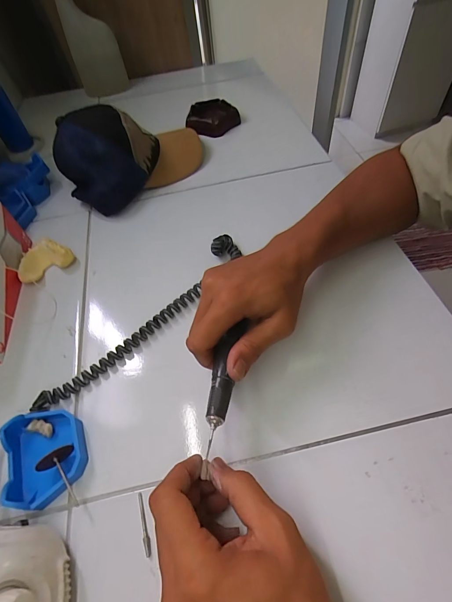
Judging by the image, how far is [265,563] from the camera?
18.2cm

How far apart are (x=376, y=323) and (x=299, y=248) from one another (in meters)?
0.127

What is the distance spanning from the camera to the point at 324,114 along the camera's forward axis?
4.077ft

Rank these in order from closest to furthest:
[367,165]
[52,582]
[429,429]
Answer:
[52,582], [429,429], [367,165]

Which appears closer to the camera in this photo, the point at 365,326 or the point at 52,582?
the point at 52,582

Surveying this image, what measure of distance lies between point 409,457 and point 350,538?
0.267ft

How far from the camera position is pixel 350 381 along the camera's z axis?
1.016 feet

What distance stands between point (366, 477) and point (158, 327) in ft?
0.799

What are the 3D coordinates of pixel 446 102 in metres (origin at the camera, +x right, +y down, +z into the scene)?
(1.445, -1.303, 2.071)

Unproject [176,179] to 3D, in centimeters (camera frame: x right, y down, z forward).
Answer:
(-8.0, -20.0, 51.8)

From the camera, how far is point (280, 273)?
0.284m

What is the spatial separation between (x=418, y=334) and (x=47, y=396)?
0.384 metres

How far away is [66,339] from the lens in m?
0.362

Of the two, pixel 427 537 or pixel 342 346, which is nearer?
pixel 427 537

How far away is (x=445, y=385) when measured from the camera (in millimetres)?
298

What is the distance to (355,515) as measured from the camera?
245mm

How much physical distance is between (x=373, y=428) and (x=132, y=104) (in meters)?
0.867

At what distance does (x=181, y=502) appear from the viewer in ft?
0.653

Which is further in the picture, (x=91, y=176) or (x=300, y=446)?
(x=91, y=176)

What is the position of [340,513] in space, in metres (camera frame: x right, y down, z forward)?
(0.089, 0.166, 0.246)

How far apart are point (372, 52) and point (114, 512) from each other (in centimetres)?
267.6

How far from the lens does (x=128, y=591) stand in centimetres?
22.8

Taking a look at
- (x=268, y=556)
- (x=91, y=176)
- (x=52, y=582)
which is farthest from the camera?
(x=91, y=176)
